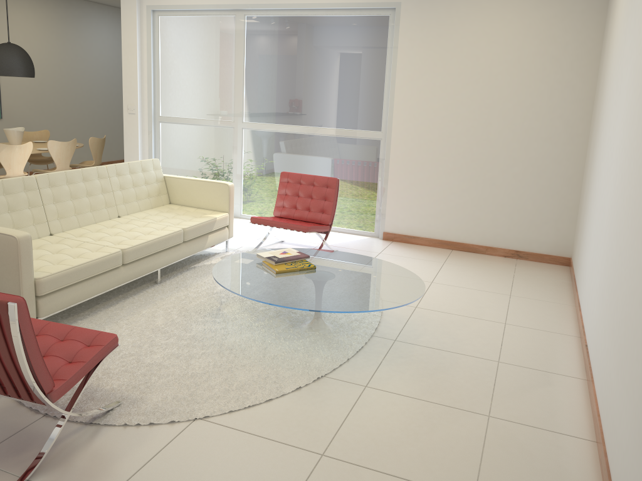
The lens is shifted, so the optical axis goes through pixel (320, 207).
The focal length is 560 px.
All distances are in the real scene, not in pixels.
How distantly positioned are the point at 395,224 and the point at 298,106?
1.88 meters

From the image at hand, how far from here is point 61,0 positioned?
390 inches

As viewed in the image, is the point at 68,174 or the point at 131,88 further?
the point at 131,88

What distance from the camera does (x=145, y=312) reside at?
13.6 feet

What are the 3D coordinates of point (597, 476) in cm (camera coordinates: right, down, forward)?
(128, 125, 256)

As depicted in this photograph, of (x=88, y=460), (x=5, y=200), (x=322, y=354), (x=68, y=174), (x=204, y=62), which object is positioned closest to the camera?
(x=88, y=460)

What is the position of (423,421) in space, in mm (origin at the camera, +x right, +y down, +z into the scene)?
(542, 1133, 2934)

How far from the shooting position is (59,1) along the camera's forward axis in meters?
9.89

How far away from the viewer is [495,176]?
6051 mm

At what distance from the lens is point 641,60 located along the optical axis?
3.01 metres

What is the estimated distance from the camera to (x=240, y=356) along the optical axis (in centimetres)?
354

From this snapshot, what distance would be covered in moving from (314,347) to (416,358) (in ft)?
2.23

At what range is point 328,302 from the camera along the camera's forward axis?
3.45 m

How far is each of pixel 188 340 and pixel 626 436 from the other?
2.60 m

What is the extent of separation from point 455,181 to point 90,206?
379 cm

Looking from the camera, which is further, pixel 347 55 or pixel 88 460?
pixel 347 55

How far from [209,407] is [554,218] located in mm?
4366

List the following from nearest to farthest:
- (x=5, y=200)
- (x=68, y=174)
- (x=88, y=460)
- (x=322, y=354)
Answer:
(x=88, y=460)
(x=322, y=354)
(x=5, y=200)
(x=68, y=174)

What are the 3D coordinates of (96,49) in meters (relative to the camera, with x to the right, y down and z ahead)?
(-4.37, -3.08, 10.83)

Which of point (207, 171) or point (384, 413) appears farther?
point (207, 171)

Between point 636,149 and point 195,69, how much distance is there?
18.7 ft

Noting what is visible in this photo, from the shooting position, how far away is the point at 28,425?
2742 millimetres

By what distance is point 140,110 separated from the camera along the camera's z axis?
7561mm
